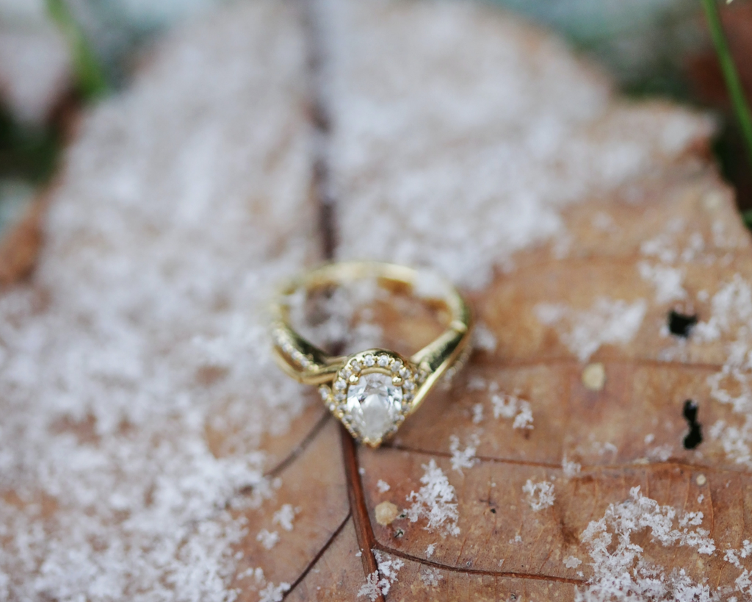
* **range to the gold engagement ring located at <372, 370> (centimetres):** 8
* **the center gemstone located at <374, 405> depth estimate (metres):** 0.08
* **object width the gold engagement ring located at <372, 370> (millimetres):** 20
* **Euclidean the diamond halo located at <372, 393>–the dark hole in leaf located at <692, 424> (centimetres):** 3
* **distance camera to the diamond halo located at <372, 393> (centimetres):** 8
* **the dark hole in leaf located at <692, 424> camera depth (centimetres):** 8
